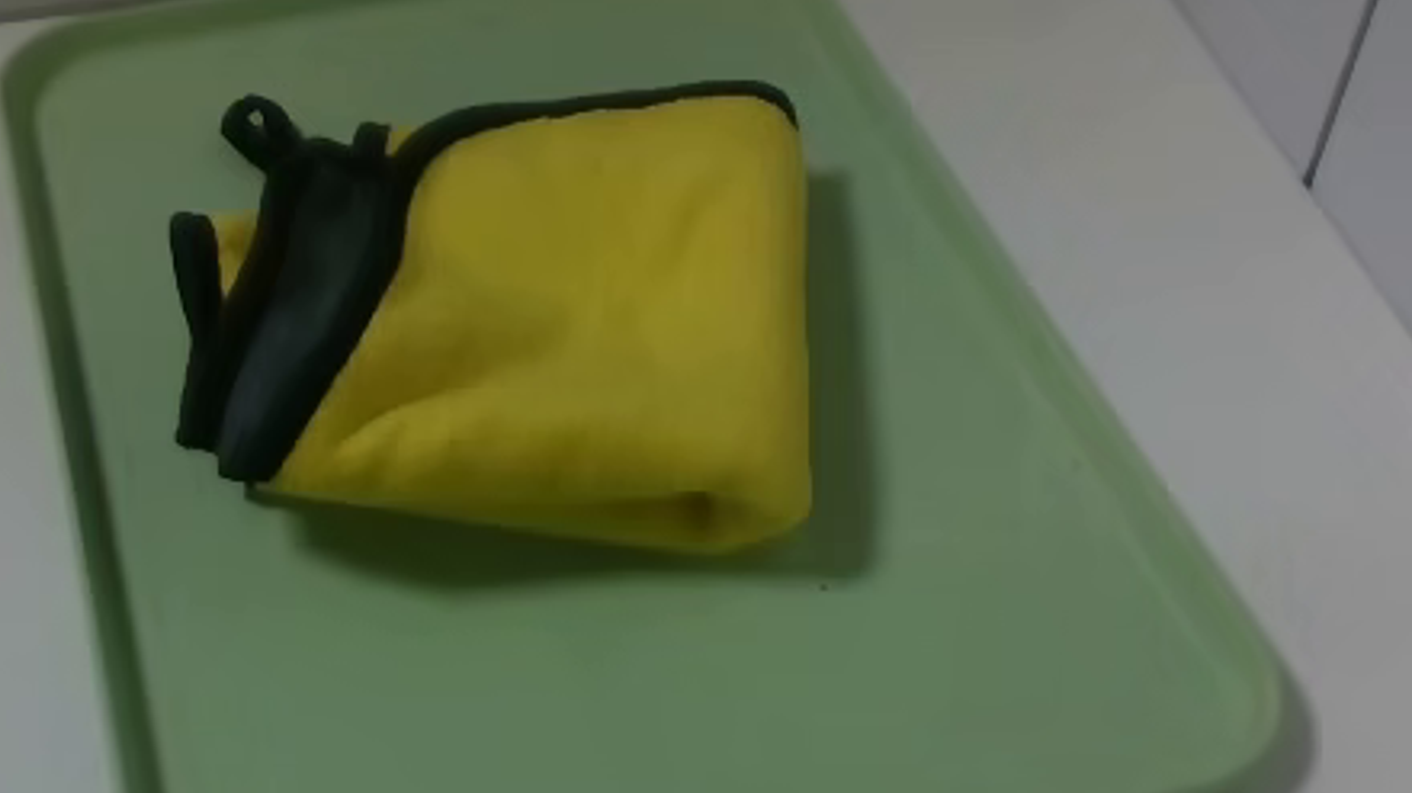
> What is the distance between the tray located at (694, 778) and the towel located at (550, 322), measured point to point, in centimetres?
12.7 centimetres.
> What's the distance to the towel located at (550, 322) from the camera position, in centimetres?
50.3 centimetres.
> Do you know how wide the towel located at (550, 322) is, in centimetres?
16.1 centimetres.
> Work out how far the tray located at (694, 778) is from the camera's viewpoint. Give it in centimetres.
45.9 centimetres.
